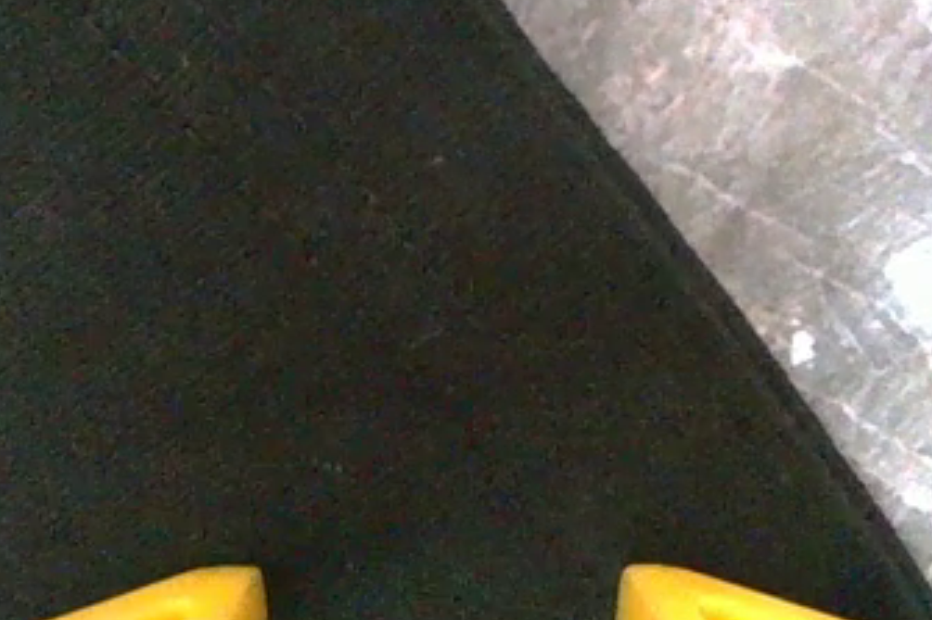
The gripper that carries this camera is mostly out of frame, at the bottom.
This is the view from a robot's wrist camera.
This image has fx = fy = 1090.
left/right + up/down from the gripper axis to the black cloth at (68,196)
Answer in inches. You'd move 1.2 inches left and 1.4 inches up.
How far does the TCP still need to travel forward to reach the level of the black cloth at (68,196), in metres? 0.011 metres or so.
